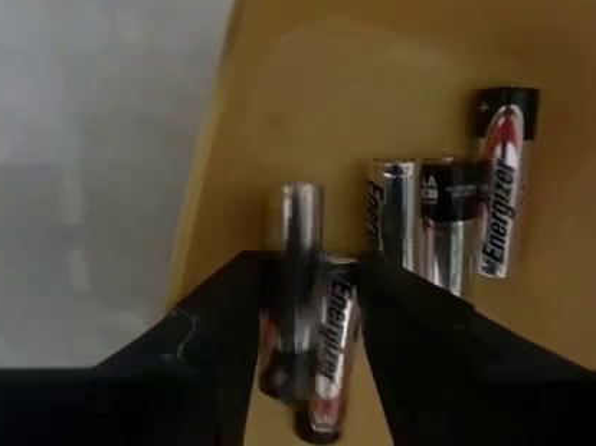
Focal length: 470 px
Operator: If a sheet were pulled sideways across the picture so it covered the Duracell battery at x=294, y=210 before the silvery-ended battery at x=506, y=105, which side would it come from, left or right?
Robot: Left.
Operator: In the picture, is moving to the silvery-ended battery at x=506, y=105 from the centre a move towards or away from the right edge?
Robot: Towards.
Operator: If y counts upward from the bottom of the image, does min(y of the Duracell battery at x=294, y=210, y of the silvery-ended battery at x=506, y=105) equal the y of the Duracell battery at x=294, y=210?
Robot: Yes.
